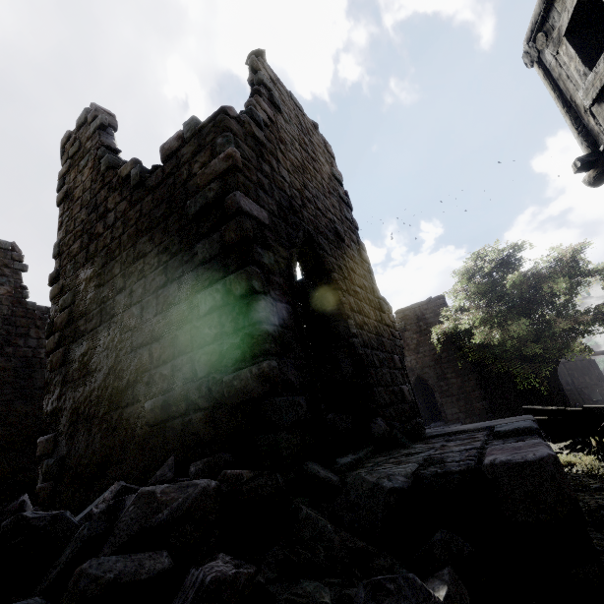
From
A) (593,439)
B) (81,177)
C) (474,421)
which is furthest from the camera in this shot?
(474,421)

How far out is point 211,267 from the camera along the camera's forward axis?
15.0 feet

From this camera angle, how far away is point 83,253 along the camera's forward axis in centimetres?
704

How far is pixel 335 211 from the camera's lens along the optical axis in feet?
28.8

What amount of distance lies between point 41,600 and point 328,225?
7.24 m

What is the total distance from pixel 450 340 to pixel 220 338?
24.7 m

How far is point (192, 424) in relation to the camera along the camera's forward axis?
4148 mm

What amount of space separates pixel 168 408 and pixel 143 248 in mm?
2951

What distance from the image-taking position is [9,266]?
13.0 metres

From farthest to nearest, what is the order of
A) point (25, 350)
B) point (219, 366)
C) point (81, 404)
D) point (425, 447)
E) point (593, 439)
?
1. point (25, 350)
2. point (593, 439)
3. point (81, 404)
4. point (425, 447)
5. point (219, 366)

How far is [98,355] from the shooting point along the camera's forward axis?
5787 millimetres

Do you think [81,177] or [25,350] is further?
[25,350]

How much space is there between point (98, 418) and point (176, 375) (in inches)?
82.1

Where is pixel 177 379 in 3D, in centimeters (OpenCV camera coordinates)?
(-177, 110, 447)

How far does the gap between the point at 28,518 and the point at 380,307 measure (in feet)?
26.3

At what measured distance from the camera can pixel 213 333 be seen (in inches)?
168

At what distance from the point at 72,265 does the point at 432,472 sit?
8.16 m

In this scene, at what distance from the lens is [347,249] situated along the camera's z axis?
8.40 meters

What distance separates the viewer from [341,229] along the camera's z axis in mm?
8295

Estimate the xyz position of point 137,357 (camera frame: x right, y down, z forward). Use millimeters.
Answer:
(-2680, 904, 5100)

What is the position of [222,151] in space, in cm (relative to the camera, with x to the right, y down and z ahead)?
(-125, -239, 500)

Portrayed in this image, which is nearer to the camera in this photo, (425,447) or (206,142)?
(425,447)

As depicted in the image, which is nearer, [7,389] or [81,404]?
[81,404]
